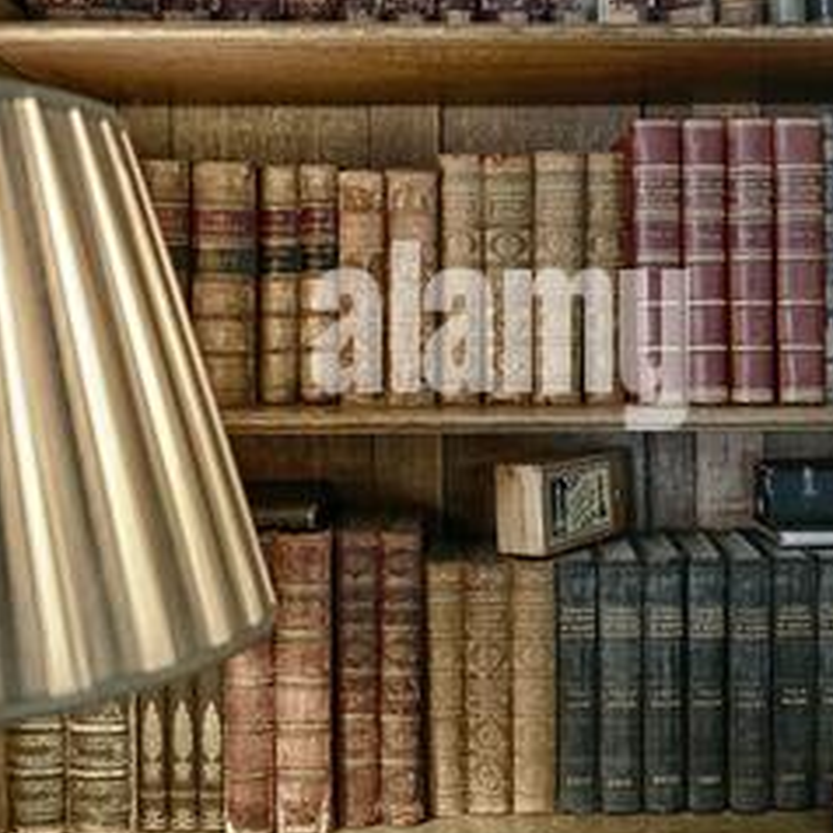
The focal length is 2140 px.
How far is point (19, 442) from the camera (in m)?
1.025
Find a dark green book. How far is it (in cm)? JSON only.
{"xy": [663, 673], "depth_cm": 169.1}
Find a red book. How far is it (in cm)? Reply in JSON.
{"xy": [799, 260], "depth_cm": 166.8}
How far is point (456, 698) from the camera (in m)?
1.700
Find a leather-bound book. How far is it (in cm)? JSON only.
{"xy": [358, 673], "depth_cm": 168.4}
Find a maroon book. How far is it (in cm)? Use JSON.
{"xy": [750, 260], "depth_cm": 166.9}
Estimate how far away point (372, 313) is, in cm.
167.6
